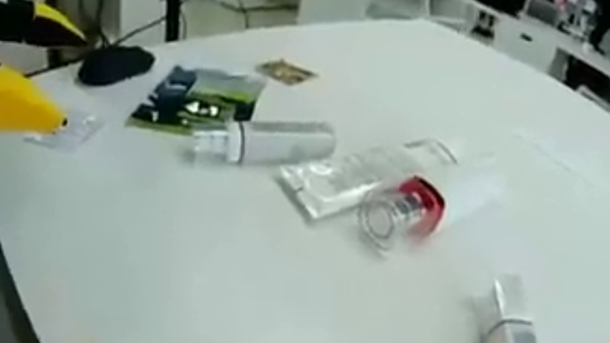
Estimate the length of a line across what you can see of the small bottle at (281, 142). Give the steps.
Physical size ≈ 12.3 cm
Endpoints: (193, 142), (334, 142)
Size in pixels = 334 − 193 = 141 px
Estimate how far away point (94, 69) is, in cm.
41.6
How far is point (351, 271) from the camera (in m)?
0.251
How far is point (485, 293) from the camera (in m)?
0.245
